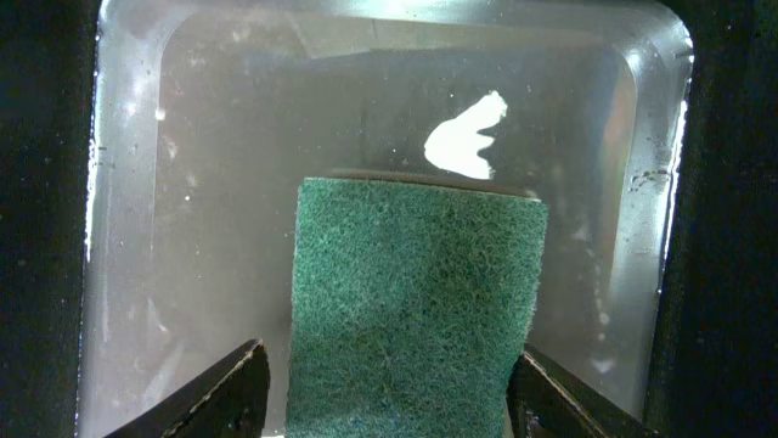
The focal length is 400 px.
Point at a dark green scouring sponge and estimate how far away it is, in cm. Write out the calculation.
Location: (417, 254)
Edges: (294, 306), (529, 321)
Size in the image = √((529 - 294)² + (321 - 306)²) = 235 px
True size ≈ 5.3 cm
Depth = focal length × true size / size in the image = 400 × 5.3 / 235 = 9.0 cm
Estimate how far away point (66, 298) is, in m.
0.122
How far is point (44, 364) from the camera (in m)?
0.118
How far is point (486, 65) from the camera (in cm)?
11.2
